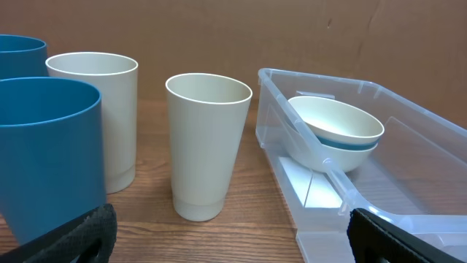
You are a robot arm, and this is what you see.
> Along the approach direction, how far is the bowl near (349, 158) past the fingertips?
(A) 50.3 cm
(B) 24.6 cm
(B) 24.6 cm
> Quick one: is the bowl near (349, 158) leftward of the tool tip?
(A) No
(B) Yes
(A) No
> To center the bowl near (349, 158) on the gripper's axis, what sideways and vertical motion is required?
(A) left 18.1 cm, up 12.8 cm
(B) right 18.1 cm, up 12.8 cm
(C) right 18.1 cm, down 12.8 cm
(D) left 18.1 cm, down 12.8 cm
(C) right 18.1 cm, down 12.8 cm
